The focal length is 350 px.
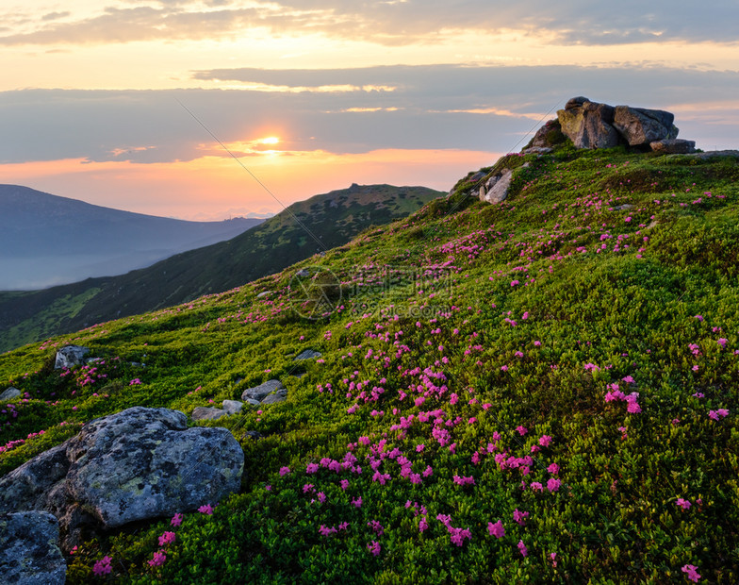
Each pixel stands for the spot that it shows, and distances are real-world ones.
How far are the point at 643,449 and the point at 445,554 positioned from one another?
13.8 feet

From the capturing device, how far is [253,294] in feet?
98.0

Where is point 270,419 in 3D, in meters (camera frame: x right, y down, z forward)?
(-2.94, 3.75, 10.47)

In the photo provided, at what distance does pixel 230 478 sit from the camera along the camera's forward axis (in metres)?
7.57

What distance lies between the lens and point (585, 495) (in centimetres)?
647

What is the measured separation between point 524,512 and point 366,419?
4.81m

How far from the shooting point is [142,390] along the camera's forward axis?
15320 millimetres

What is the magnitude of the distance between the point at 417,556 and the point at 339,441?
351 cm

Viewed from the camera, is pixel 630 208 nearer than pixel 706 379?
No

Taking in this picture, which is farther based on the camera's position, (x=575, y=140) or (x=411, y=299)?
(x=575, y=140)

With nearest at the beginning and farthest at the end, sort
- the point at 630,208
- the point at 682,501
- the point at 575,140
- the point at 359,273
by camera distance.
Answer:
1. the point at 682,501
2. the point at 630,208
3. the point at 359,273
4. the point at 575,140

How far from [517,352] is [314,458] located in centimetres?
637

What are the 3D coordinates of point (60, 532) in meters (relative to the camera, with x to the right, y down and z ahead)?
(-5.66, 4.40, 6.50)

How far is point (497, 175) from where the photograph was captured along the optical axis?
125 feet

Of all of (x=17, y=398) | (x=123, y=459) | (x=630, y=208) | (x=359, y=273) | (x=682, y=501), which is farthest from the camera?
(x=359, y=273)

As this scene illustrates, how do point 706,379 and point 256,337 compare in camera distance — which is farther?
point 256,337

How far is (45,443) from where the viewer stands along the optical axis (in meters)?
10.4

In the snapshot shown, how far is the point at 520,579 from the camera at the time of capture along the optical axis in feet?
17.9

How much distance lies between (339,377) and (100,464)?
7133 millimetres

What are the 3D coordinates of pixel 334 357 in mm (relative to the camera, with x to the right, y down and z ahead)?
(-1412, 2579, 14156)

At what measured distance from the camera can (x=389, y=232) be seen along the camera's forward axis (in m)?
38.0

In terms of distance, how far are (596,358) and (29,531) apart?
12.1 m

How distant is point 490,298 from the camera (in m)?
14.4
